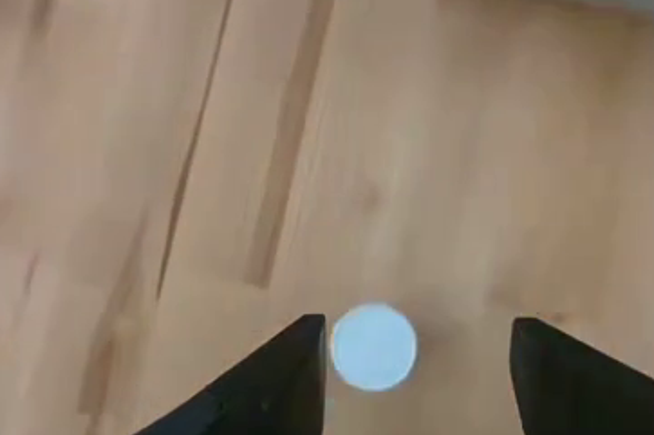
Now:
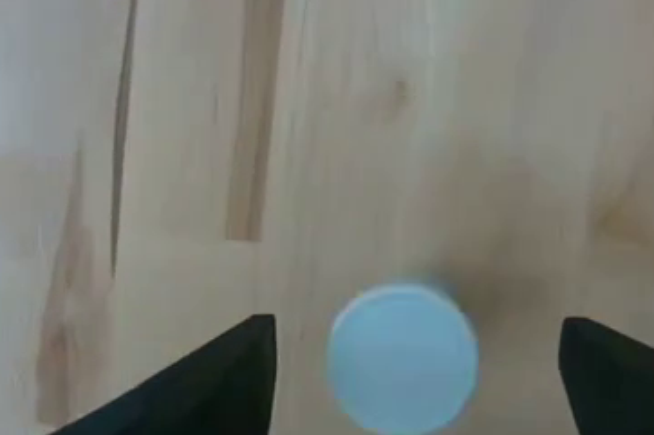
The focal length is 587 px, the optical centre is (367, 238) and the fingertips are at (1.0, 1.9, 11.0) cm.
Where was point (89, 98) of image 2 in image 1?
[158, 177]
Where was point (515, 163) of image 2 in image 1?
[444, 248]
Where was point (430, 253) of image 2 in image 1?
[386, 302]
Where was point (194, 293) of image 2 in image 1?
[216, 320]
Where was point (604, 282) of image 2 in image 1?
[496, 329]
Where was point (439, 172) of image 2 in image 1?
[396, 249]
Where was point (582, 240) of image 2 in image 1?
[483, 301]
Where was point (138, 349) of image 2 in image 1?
[168, 360]
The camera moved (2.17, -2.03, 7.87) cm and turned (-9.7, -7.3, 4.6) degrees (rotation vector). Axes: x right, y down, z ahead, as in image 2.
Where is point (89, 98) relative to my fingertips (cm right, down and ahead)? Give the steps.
Same point in image 1: (158, 177)
Lens distortion: small
Corrected for the turn = (158, 177) rotated by (9.7, 7.3, -4.6) degrees = (226, 92)
Parallax in x = 226 - 89 = 137 px
Pixels from centre = 226 - 367 = -141 px
Depth = (focal length * move right - pixels from centre * move ahead) / parallax = (587 * 2.17 - (-141) * 7.87) / 137 = (1273.79 - (-1109.67)) / 137 = 2383.46 / 137 = 17.4 cm
Right of the camera = (x - centre x) * depth / focal length = (89 - 367) * 17.4 / 587 = -8.2 cm
Down from the camera = (y - centre y) * depth / focal length = (98 - 238) * 17.4 / 587 = -4.1 cm
From the fingertips = (right, down, depth) - fingertips = (-8.2, -4.1, 17.4) - (1.0, 1.9, 11.0) = (-9.2, -6.0, 6.4) cm
Between the fingers? no
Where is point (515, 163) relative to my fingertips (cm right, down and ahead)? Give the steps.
Same point in image 1: (444, 248)
Lens distortion: small
Corrected for the turn = (444, 248) rotated by (9.7, 7.3, -4.6) degrees = (520, 137)
Parallax in y = 137 - 163 = -26 px
Pixels from centre = 137 - 238 = -101 px
Depth = (focal length * move down - pixels from centre * move ahead) / parallax = (587 * (-2.03) - (-101) * 7.87) / (-26) = (-1191.61 - (-794.87)) / (-26) = -396.74 / (-26) = 15.3 cm
Right of the camera = (x - centre x) * depth / focal length = (515 - 367) * 15.3 / 587 = 3.9 cm
Down from the camera = (y - centre y) * depth / focal length = (163 - 238) * 15.3 / 587 = -2.0 cm
From the fingertips = (right, down, depth) - fingertips = (3.9, -2.0, 15.3) - (1.0, 1.9, 11.0) = (2.9, -3.9, 4.3) cm
Between the fingers? no
